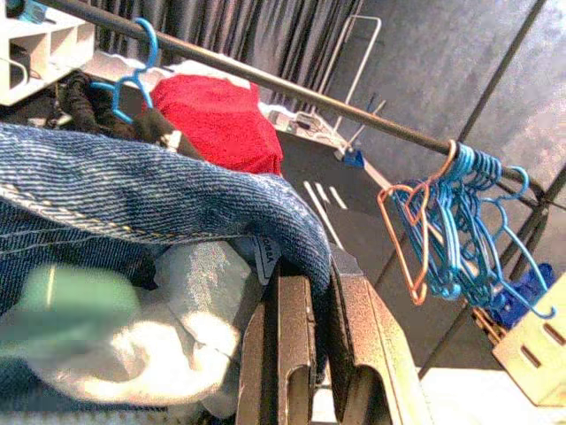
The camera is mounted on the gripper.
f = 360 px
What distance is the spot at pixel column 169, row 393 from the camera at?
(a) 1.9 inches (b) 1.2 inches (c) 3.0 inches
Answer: c
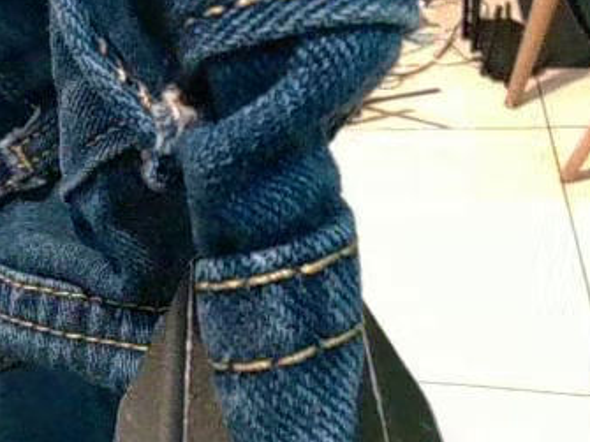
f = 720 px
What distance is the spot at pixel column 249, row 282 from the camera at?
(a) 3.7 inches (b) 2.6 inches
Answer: b
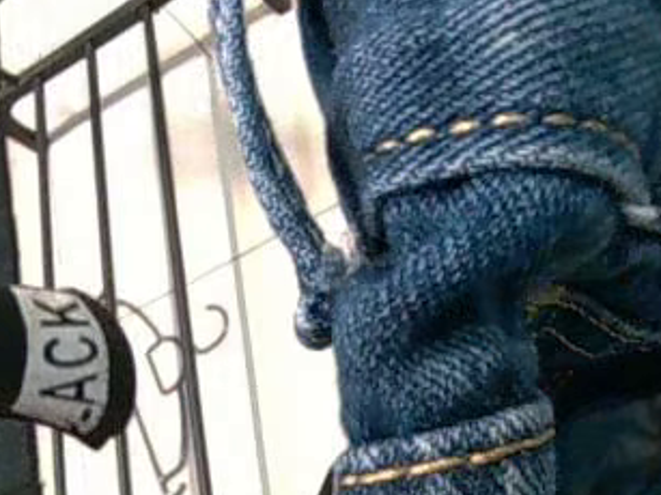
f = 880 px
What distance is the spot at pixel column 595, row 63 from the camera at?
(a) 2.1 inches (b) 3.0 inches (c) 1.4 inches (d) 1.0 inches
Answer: b
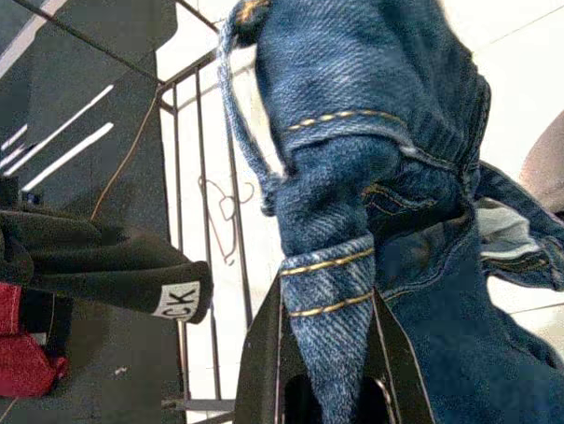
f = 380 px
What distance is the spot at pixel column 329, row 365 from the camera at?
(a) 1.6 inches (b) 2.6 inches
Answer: b
